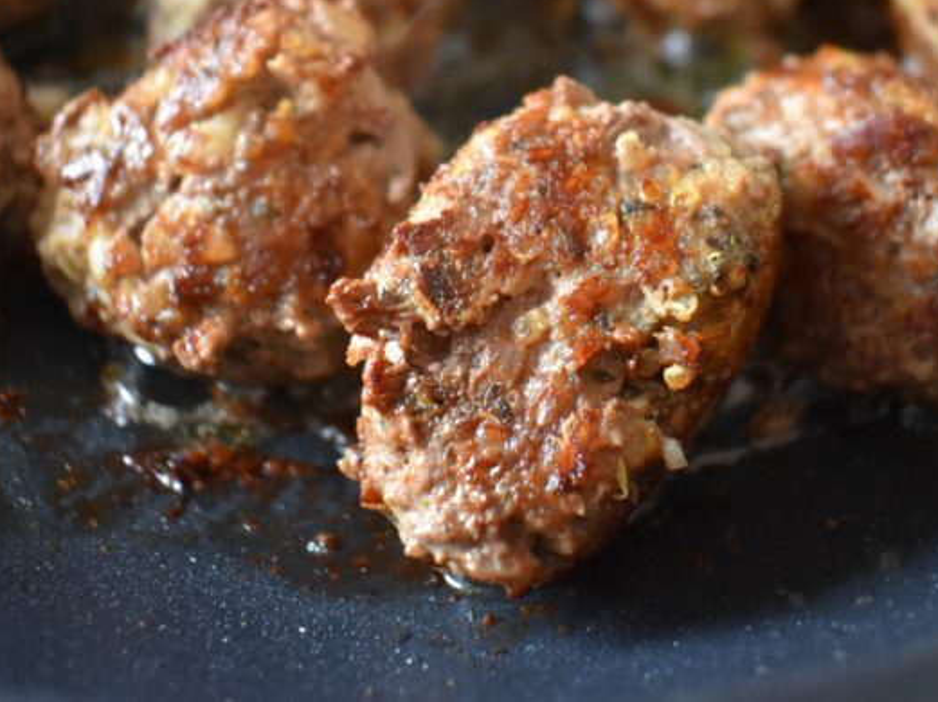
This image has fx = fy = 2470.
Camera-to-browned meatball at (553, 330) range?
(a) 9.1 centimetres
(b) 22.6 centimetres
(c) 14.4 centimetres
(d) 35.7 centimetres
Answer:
(b) 22.6 centimetres
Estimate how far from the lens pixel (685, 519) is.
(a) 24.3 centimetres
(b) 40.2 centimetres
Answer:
(a) 24.3 centimetres
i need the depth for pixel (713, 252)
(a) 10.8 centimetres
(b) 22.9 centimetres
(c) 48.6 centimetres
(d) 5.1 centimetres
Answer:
(b) 22.9 centimetres
